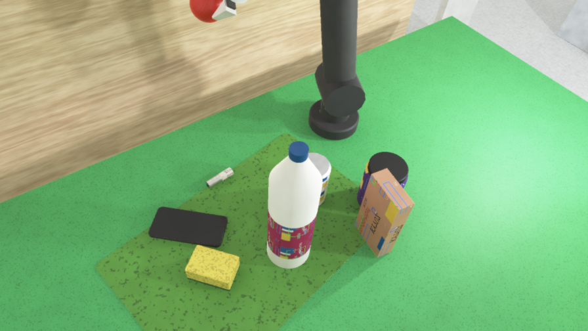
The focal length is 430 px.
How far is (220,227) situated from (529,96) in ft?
3.17

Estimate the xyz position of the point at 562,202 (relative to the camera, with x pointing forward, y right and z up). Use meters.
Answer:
(0.998, 0.630, -0.087)

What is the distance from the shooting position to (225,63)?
1257 mm

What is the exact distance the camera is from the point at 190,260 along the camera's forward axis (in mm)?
804

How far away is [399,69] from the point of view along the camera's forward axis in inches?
50.41

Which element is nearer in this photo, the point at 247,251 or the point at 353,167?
the point at 247,251

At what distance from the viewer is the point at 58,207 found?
90.6 centimetres

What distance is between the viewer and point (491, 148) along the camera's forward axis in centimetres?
109.6

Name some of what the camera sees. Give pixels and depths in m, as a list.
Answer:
- box [383, 212]: 0.787 m
- bottle [293, 207]: 0.678 m
- battery [219, 178]: 0.958 m
- phone [188, 226]: 0.884 m

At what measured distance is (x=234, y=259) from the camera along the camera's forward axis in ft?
2.66

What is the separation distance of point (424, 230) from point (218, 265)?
1.462ft

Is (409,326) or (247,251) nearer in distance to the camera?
(409,326)

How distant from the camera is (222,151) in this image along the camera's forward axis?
1.03 metres

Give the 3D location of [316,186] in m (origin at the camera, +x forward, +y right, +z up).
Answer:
(0.676, 0.036, -0.034)

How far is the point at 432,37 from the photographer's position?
4.585 ft

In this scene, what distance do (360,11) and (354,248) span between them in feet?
3.01

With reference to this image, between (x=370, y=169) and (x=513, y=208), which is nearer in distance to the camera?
(x=370, y=169)

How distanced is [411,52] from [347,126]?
1.464 feet
